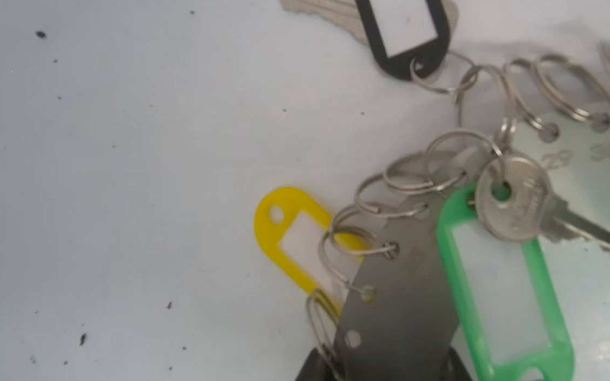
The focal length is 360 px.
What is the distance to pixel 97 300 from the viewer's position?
0.491 feet

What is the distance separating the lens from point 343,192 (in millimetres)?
111

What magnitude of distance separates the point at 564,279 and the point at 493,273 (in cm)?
3.4

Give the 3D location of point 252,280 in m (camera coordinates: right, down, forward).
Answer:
(-0.015, 0.027, 0.127)

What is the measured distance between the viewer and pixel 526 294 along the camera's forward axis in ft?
0.245

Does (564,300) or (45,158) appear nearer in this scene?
(564,300)

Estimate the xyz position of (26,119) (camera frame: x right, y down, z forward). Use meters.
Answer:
(-0.093, -0.024, 0.149)

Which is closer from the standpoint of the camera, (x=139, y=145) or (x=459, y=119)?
(x=459, y=119)

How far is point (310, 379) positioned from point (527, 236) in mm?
56

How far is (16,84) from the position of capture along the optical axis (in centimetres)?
14.8

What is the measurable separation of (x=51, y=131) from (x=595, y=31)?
0.174 meters

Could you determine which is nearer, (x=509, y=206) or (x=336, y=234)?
(x=509, y=206)

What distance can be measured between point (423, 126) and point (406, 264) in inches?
1.47

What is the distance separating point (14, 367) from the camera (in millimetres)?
168

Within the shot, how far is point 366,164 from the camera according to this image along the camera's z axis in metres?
0.107

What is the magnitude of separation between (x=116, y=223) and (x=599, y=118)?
5.88 inches

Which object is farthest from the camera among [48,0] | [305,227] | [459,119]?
[48,0]

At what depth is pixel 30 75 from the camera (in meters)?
0.146

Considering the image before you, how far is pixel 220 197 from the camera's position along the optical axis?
0.414 ft

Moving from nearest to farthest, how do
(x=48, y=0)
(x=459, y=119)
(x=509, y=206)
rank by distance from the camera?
(x=509, y=206), (x=459, y=119), (x=48, y=0)

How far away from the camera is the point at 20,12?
143 mm

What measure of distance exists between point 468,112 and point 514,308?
0.160 feet

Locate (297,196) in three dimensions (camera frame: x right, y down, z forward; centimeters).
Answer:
(-0.1, 0.1, 11.6)
